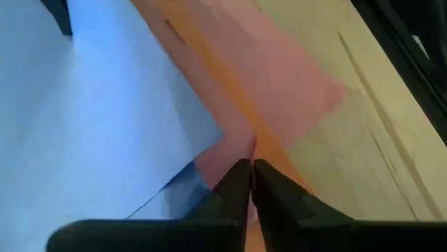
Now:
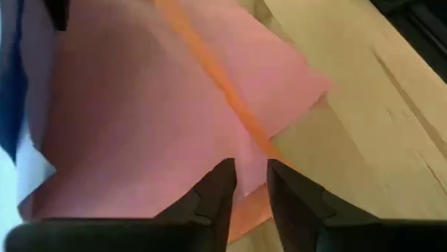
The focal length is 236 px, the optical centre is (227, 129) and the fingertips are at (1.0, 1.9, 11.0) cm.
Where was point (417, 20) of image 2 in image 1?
[378, 8]
